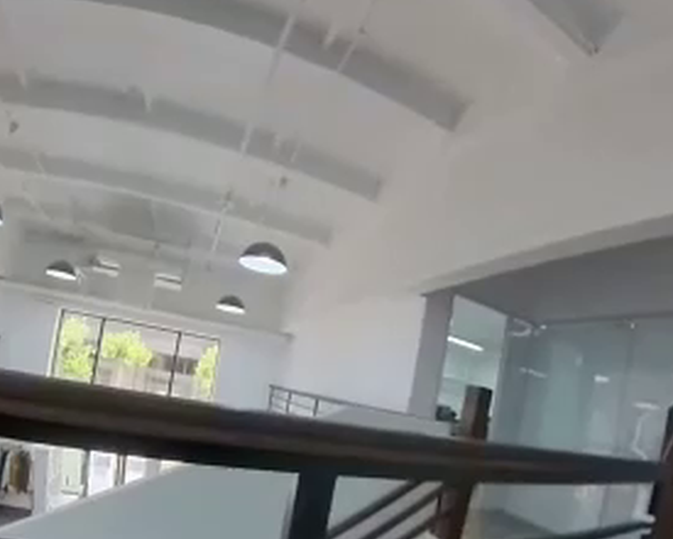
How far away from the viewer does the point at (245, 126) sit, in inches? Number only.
163.0
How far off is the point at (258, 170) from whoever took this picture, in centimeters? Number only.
452.9
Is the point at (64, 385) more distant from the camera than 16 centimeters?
Yes.
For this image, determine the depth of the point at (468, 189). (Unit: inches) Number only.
121.1
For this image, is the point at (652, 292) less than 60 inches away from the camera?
No.
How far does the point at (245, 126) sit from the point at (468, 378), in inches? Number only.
155.1
